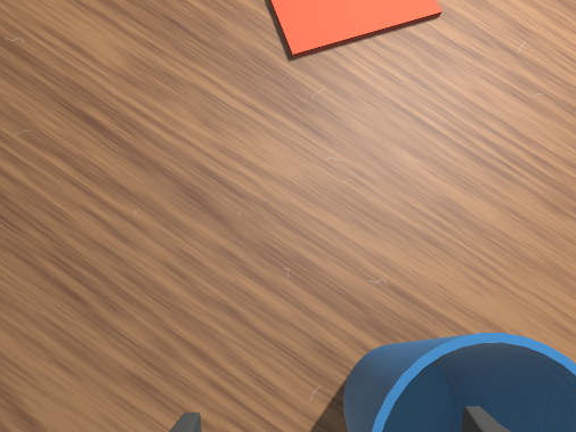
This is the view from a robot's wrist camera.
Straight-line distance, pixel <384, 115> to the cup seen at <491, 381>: 15.0 cm.
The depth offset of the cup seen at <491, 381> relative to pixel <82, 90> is -6.0 cm.
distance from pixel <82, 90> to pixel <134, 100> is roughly 2.9 cm
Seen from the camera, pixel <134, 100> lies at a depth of 24.1 cm.
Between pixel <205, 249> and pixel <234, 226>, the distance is 1.9 cm.
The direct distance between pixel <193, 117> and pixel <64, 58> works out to 8.0 cm.
